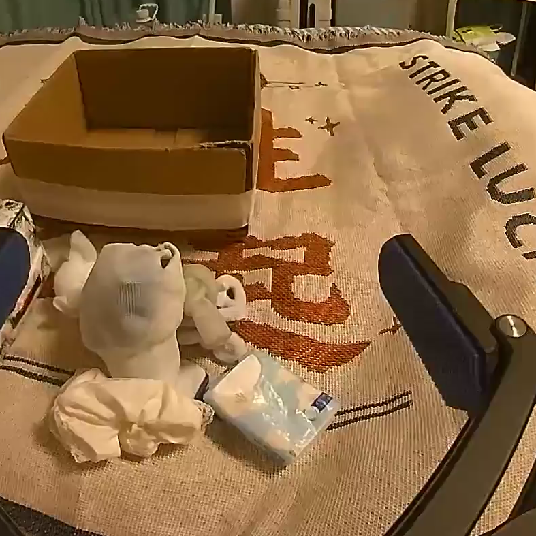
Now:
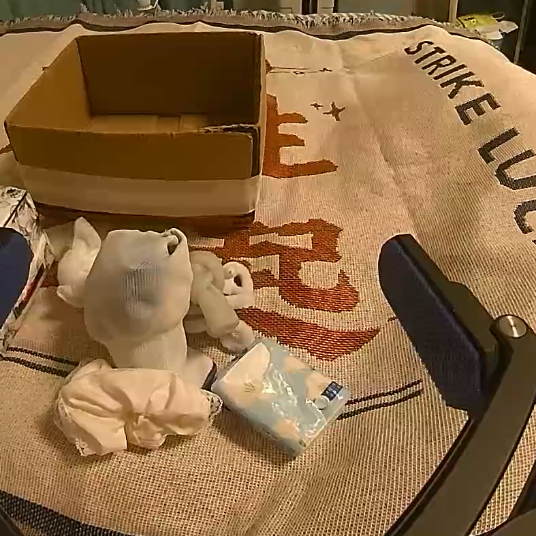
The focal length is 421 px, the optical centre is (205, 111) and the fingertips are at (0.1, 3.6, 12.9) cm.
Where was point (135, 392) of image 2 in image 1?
[129, 401]
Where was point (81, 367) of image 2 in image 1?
[76, 376]
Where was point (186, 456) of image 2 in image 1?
[179, 464]
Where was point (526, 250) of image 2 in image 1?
[516, 264]
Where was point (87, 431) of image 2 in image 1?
[82, 439]
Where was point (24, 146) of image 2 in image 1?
[21, 159]
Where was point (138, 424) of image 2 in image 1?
[132, 433]
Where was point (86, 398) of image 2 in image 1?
[81, 407]
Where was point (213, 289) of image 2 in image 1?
[206, 302]
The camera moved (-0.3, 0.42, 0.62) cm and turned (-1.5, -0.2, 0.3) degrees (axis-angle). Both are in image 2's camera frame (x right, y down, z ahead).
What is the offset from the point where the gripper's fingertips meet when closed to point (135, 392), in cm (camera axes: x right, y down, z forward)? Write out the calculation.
Same point in image 1: (129, 401)
Lens distortion: too large to triangulate
Depth by eye: about 19.3 cm
Right of the camera: about -3.9 cm
Down from the camera: about 15.6 cm
Offset = (right, down, depth) - fingertips = (-3.9, 15.6, 19.3) - (0.1, 3.6, 12.9) = (-4.0, 12.0, 6.4) cm
Is that point where the fingertips would close? no
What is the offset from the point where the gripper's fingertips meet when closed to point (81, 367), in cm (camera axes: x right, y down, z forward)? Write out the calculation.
Same point in image 1: (76, 376)
Lens distortion: too large to triangulate
Depth by eye: about 22.3 cm
Right of the camera: about -7.9 cm
Down from the camera: about 16.3 cm
Offset = (right, down, depth) - fingertips = (-7.9, 16.3, 22.3) - (0.1, 3.6, 12.9) = (-8.0, 12.7, 9.4) cm
Is that point where the fingertips would close? no
